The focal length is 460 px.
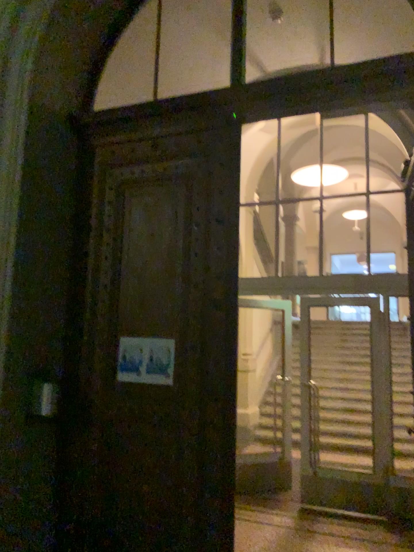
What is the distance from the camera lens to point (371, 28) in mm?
4203

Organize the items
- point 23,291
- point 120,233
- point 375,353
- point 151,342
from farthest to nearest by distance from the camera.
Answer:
point 375,353
point 120,233
point 151,342
point 23,291

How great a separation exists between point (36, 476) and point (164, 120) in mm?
2530

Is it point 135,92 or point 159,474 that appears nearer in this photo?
point 159,474

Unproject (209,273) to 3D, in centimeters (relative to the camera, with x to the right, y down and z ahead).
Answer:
(2, 3, 303)

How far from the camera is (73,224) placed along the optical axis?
3381mm

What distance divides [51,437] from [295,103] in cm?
269

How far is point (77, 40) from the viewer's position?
335 cm

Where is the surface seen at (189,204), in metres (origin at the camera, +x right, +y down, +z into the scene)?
(-0.11, -0.45, 3.17)

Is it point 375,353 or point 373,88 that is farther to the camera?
point 375,353

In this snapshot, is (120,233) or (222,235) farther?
(120,233)

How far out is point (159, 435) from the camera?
3012 millimetres

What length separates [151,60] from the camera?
13.5 feet

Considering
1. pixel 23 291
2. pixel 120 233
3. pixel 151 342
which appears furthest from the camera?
pixel 120 233

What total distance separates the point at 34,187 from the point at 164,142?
3.09 feet

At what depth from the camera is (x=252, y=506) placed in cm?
482

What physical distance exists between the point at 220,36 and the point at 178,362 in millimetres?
3259

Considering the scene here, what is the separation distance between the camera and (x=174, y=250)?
3176 mm

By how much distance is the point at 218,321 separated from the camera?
296cm

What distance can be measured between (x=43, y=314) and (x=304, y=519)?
3.29 metres

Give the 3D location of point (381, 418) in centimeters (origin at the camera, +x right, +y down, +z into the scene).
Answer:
(176, 148, 462)

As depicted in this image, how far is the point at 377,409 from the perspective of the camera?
15.2 feet

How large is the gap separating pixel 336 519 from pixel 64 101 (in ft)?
14.6
